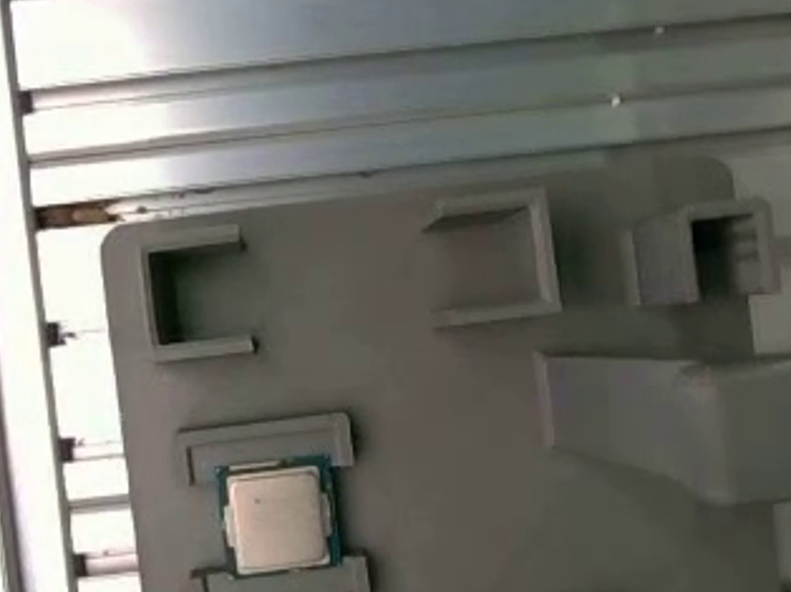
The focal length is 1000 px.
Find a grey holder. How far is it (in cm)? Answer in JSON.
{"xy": [739, 432], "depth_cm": 20.1}
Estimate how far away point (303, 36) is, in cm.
34.4
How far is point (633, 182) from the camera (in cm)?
34.3
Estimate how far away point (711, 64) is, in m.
0.347
